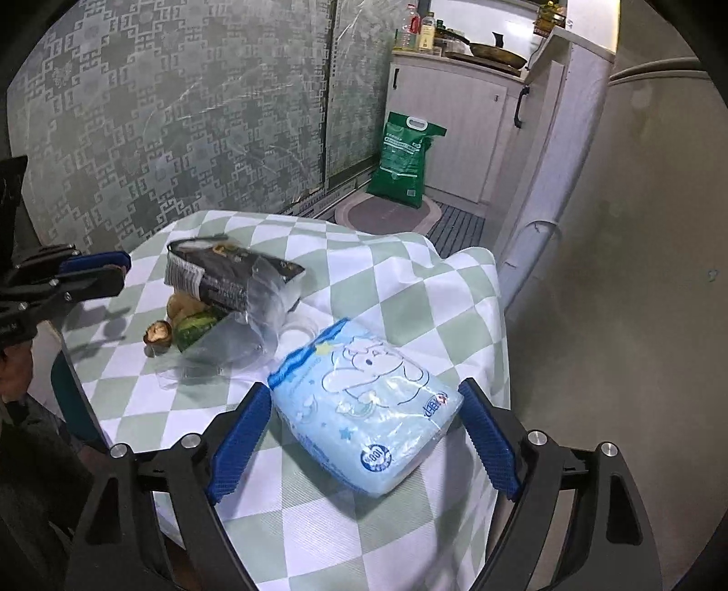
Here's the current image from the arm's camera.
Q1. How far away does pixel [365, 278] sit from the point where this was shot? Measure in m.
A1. ~0.175m

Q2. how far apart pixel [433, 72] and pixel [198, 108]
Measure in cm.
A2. ~99.5cm

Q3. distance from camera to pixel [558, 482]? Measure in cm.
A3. ~4.7cm

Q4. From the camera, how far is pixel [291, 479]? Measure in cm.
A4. ~9.8cm

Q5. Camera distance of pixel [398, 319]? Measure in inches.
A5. ~6.3in

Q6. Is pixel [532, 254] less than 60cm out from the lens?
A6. yes

